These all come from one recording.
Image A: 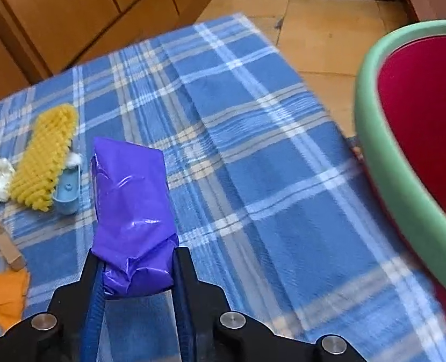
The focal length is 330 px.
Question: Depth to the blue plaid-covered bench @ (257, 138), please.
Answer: 8.6 in

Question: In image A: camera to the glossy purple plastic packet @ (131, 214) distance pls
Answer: 4.8 in

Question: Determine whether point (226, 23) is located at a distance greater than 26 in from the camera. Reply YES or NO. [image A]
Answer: NO

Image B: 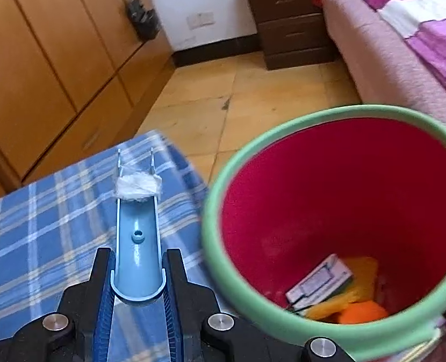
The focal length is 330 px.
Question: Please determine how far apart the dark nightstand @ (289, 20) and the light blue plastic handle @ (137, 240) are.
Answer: 69.9 in

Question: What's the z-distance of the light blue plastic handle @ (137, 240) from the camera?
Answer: 4.7 in

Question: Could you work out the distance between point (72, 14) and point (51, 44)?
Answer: 8.8 in

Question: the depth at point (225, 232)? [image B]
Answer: 11.3 in

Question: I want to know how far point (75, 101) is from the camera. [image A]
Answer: 12.1 in

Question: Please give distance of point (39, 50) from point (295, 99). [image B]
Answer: 44.8 in

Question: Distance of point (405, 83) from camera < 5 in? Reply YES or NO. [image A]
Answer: NO

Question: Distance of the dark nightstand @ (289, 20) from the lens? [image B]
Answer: 63.5 in

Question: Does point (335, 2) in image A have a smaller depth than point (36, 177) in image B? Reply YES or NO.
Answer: NO

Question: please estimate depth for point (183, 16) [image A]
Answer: 57.6 in

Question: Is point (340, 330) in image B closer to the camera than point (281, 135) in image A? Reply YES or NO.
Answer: YES

